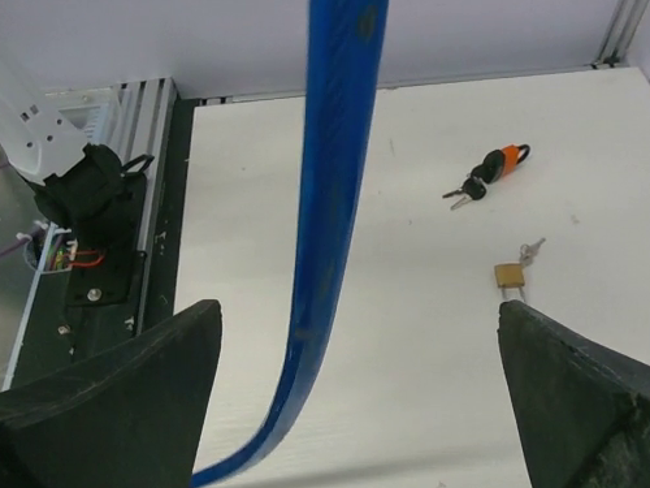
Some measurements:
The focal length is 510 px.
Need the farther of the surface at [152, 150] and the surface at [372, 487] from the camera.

surface at [152, 150]

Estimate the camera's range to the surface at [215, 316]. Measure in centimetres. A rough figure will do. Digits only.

14

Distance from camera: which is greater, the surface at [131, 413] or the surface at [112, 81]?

surface at [112, 81]

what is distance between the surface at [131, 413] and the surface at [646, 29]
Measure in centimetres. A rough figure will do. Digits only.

90

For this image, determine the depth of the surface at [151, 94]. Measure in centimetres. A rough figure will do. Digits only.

81

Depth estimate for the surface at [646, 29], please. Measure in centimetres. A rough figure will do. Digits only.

74

